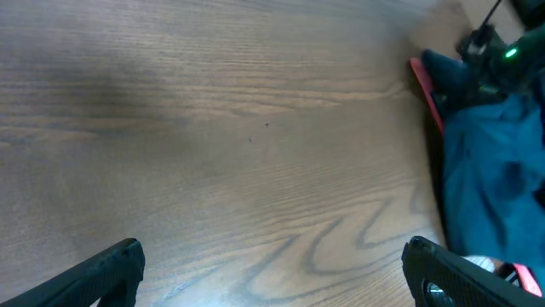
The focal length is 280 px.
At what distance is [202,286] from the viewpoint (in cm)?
30.8

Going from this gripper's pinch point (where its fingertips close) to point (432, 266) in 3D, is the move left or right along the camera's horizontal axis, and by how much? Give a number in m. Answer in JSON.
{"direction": "right", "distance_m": 0.047}

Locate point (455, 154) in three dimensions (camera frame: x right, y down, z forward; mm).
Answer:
(337, 1, 511)

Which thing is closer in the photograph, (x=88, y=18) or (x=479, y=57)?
(x=88, y=18)

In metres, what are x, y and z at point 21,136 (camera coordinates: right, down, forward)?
(-0.259, -0.018, 0.280)

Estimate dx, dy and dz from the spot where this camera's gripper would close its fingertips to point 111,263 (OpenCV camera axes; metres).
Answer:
(-0.045, -0.003, -0.019)

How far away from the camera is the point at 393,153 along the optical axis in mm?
509

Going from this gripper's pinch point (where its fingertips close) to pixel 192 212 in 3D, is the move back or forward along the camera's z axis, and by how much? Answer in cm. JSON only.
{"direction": "forward", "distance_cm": 23.2}

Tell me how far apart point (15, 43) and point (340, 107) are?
443 millimetres

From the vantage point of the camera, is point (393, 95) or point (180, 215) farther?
point (393, 95)

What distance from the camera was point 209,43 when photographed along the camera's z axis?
1.350 ft

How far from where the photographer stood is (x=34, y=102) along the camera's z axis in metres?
0.294

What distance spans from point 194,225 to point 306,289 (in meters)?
0.168

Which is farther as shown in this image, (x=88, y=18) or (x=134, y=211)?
(x=88, y=18)

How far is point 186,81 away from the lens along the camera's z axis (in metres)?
0.377

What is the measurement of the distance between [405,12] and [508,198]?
1.609 feet

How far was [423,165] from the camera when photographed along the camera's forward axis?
535 mm

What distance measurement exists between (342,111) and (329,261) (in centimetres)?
25.0

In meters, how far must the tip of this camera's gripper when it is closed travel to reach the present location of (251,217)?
0.267

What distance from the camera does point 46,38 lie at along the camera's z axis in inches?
12.52

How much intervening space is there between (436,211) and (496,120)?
0.616 ft

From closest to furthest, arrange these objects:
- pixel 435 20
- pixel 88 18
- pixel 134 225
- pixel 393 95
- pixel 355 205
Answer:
pixel 134 225
pixel 88 18
pixel 355 205
pixel 393 95
pixel 435 20

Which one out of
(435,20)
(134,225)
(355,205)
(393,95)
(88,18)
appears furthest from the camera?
(435,20)

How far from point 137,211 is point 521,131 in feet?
1.982

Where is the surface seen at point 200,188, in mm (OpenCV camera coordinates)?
(-91, 42, 341)

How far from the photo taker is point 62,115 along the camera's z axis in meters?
0.301

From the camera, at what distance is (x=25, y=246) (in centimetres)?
25.5
